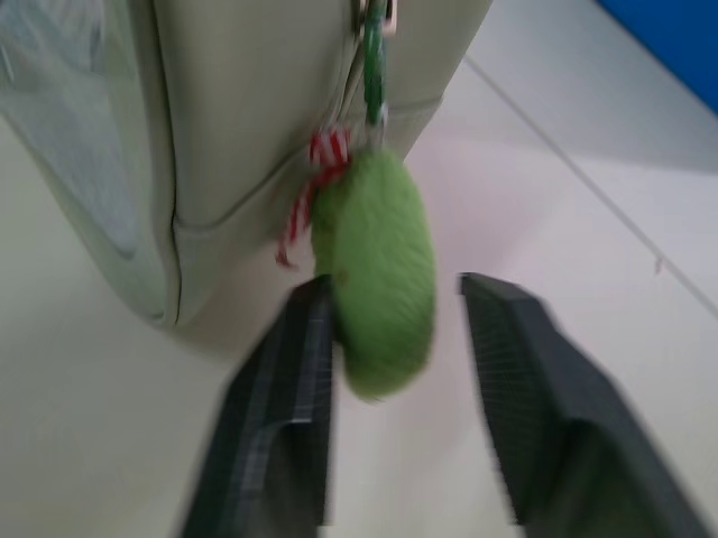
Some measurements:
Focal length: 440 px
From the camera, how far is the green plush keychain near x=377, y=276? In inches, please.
around 3.4 inches
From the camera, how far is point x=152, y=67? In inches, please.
around 2.5 inches
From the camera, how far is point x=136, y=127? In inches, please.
around 2.8 inches
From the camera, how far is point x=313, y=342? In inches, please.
around 2.8 inches
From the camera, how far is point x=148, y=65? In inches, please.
around 2.4 inches
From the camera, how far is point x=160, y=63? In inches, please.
around 2.4 inches
